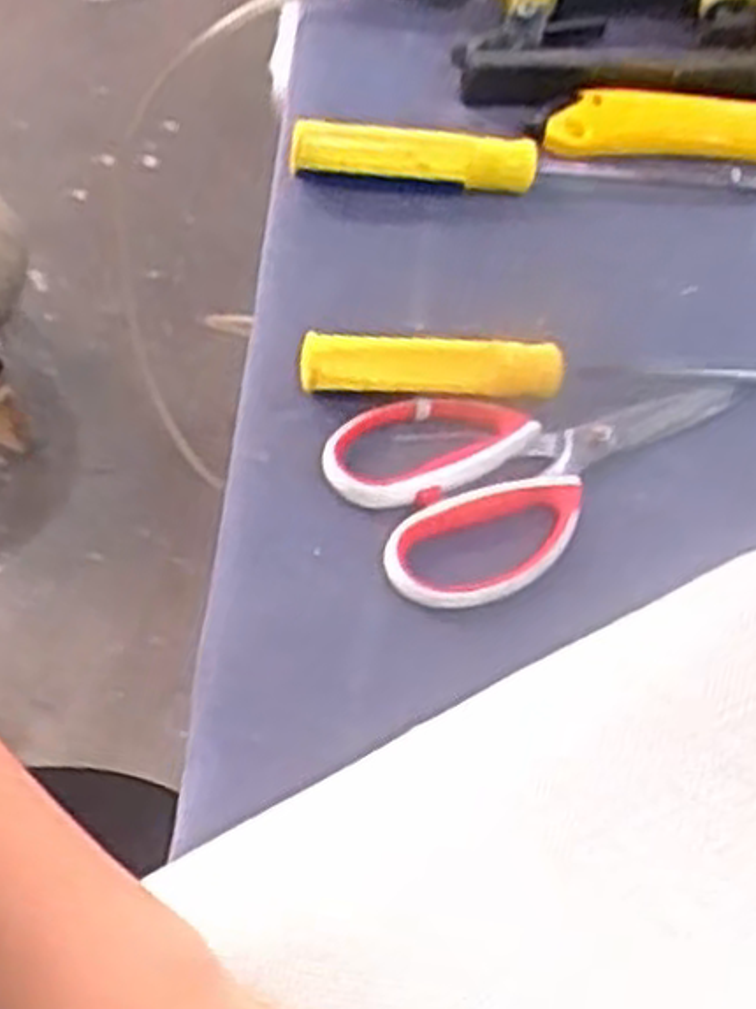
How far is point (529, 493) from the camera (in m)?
0.543
